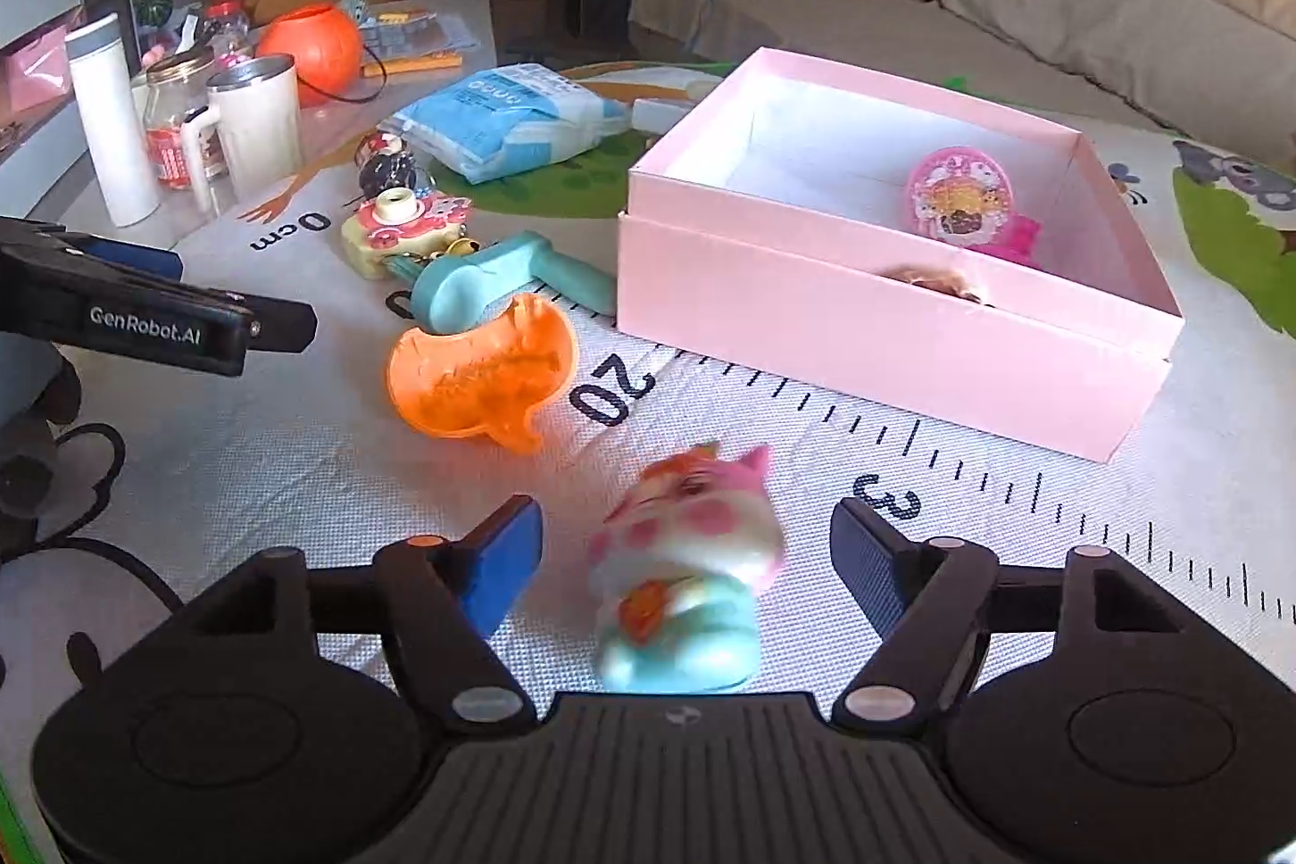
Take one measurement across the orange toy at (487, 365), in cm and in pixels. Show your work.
True size: about 5.8 cm
Endpoints: (393, 347), (569, 381)
Size in pixels = sqrt((569 - 393)^2 + (381 - 347)^2) = 179 px
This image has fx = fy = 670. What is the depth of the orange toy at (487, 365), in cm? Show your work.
Distance from the camera = focal length * true size / size in pixels = 670 * 5.8 / 179 = 21.7 cm
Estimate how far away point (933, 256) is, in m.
0.195
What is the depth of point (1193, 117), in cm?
84.8
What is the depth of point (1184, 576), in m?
0.177
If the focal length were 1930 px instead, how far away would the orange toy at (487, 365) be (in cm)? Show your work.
Distance from the camera = focal length * true size / size in pixels = 1930 * 5.8 / 179 = 62.5 cm
